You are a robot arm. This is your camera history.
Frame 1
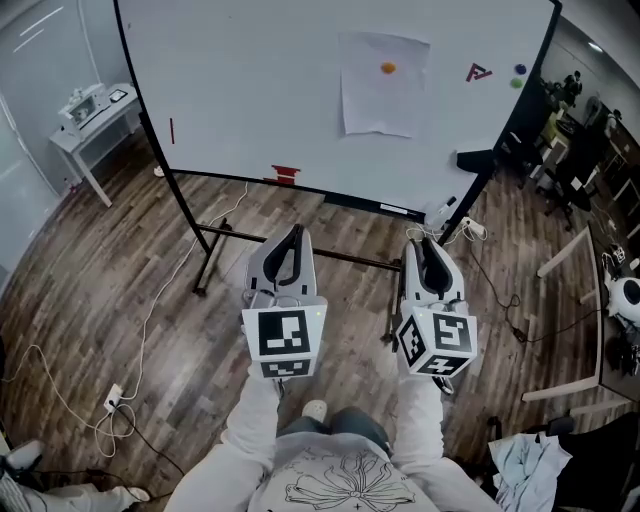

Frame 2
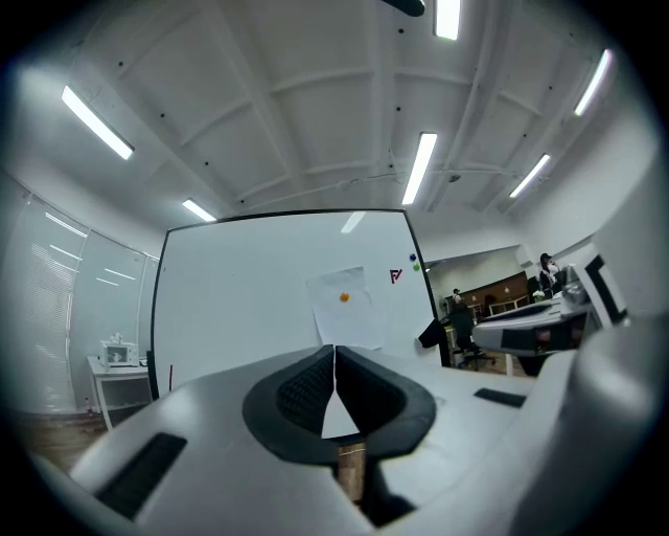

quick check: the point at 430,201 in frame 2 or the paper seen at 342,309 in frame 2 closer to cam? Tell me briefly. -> The paper seen at 342,309 in frame 2, it seems.
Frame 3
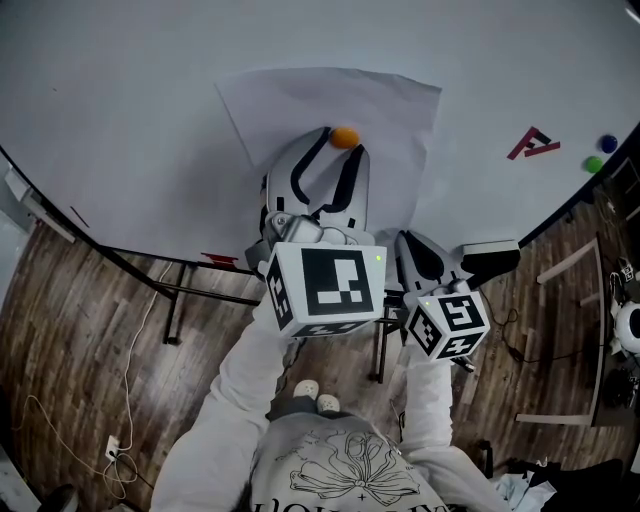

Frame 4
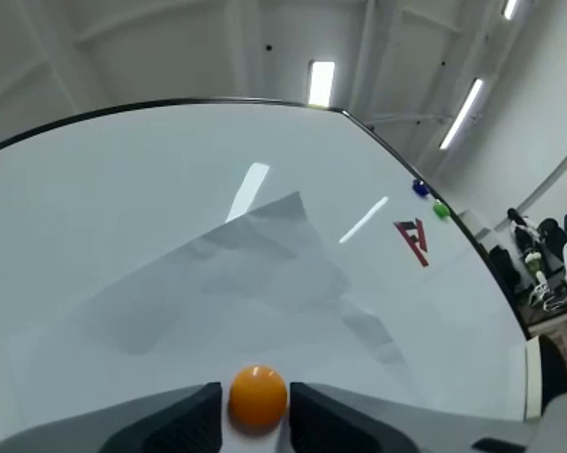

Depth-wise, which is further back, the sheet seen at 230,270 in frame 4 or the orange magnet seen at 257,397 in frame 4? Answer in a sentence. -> The sheet is further away.
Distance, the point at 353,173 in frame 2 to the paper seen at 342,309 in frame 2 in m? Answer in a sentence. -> My estimate is 3.22 m.
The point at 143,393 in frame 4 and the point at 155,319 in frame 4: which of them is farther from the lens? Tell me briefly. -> the point at 155,319 in frame 4
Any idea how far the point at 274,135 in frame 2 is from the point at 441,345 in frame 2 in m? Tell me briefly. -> Straight line: 3.08 m.
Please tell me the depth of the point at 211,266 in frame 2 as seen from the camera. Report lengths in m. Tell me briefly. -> Roughly 0.55 m from the viewpoint.
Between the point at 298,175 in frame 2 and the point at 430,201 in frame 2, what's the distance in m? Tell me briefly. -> 3.29 m
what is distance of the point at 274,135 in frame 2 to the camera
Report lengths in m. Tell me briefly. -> About 1.94 m.
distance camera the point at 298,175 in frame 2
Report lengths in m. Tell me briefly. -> Close to 2.81 m.
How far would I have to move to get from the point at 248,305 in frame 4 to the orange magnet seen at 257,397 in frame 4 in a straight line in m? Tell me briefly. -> Somewhere around 0.05 m.
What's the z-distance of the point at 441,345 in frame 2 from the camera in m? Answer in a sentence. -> It's about 0.54 m away.
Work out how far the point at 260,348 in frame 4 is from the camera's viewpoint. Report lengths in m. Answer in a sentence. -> The depth is 0.11 m.
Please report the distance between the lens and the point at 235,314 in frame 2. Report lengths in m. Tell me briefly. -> Depth: 0.51 m.
